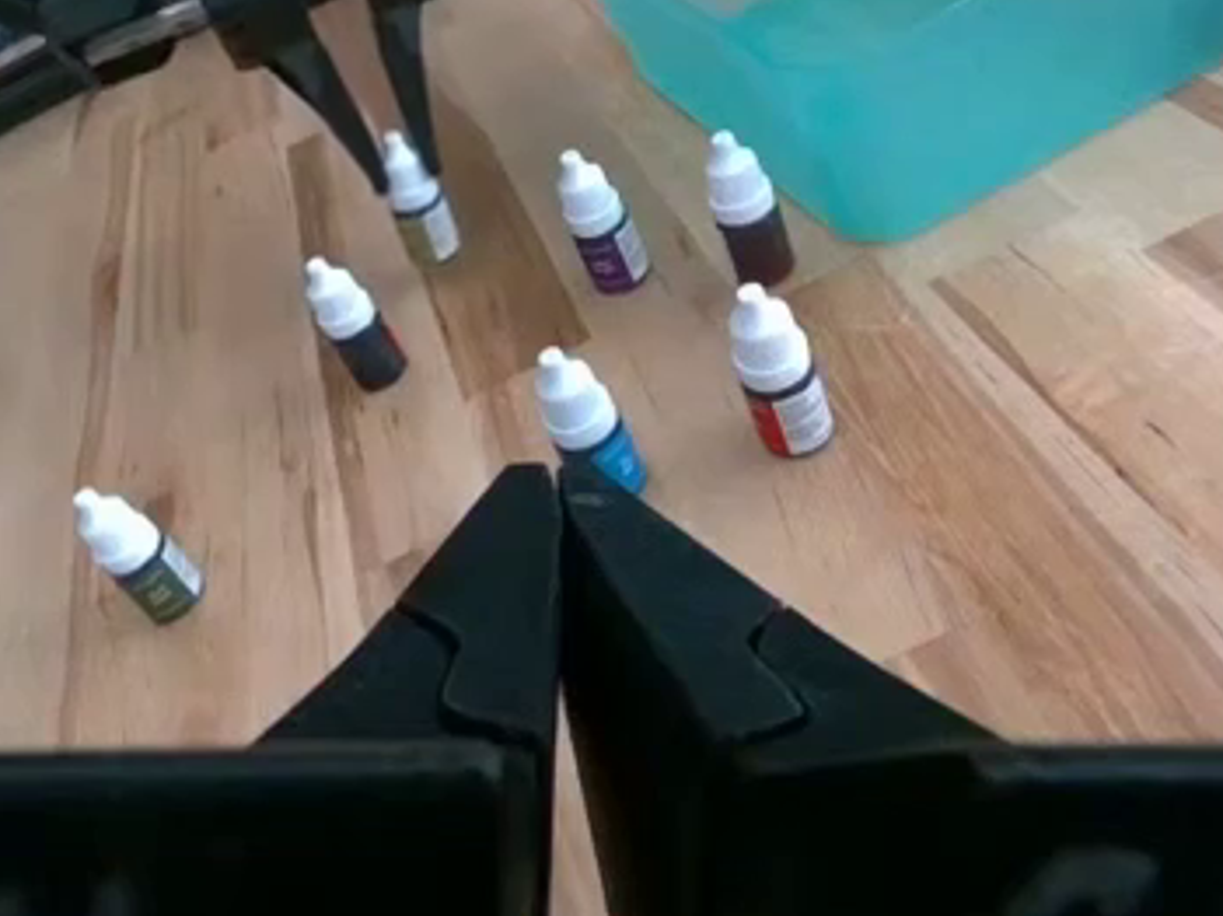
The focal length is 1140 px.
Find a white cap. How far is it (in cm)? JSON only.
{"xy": [571, 396], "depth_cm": 27.6}
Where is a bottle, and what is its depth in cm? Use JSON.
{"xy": [145, 561], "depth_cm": 31.8}
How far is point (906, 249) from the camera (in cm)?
32.2
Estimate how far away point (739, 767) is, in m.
0.057
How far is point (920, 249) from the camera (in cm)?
31.9
